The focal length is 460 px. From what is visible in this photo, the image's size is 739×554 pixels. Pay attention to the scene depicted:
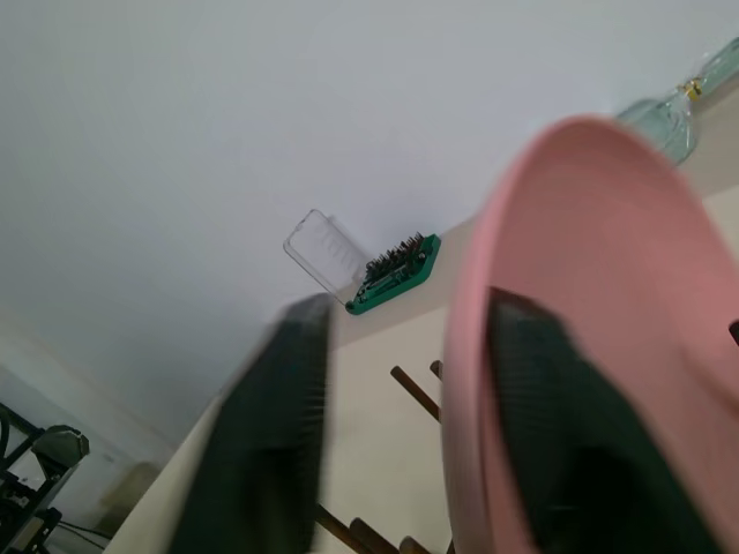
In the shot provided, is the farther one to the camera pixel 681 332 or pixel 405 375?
pixel 405 375

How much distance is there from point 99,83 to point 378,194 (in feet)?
1.698

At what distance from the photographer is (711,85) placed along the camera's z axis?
42.9cm

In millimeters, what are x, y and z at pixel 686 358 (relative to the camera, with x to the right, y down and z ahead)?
(119, 31, 166)

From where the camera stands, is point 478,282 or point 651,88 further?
point 651,88

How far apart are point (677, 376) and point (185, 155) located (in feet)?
2.627

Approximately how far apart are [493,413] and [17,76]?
105.0 cm

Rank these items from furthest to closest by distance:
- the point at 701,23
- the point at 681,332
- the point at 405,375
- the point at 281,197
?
the point at 281,197 > the point at 701,23 > the point at 405,375 > the point at 681,332

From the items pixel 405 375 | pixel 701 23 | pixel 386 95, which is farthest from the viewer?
pixel 386 95

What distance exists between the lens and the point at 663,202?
0.169 meters

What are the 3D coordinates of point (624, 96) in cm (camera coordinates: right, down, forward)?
(29.4, -20.2, 50.9)

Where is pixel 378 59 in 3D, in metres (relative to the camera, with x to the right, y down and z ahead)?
(0.018, -0.276, 0.581)

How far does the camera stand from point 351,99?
0.628 metres

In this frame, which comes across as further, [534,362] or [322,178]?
[322,178]

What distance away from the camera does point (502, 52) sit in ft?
1.726

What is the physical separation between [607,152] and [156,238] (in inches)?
37.44

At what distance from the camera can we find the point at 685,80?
481mm

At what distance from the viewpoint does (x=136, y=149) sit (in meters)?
0.818

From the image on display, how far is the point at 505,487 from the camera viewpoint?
0.077m

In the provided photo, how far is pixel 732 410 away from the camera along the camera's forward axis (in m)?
0.162

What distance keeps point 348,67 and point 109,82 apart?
0.445 metres

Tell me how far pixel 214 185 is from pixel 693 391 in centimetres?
78.1

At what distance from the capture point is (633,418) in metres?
0.065
